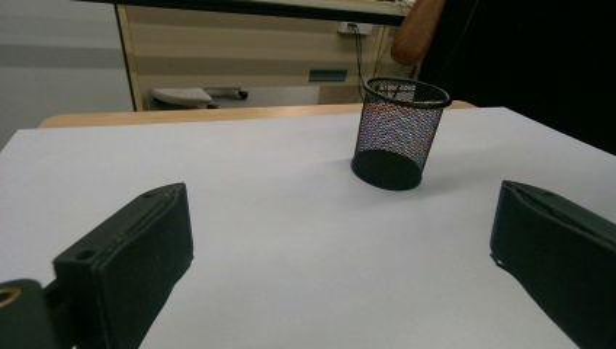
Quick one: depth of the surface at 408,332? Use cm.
about 20.0 cm
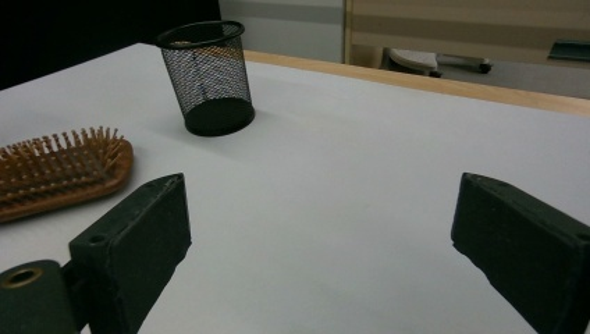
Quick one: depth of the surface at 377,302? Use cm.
about 17.3 cm
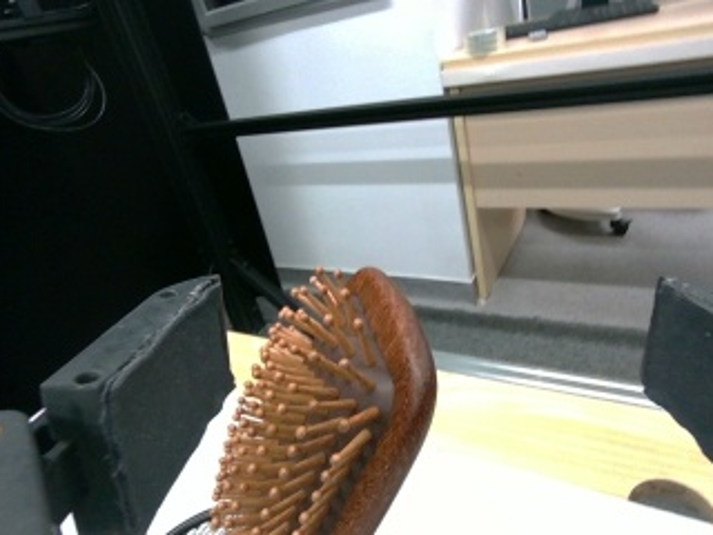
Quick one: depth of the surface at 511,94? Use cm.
about 87.2 cm
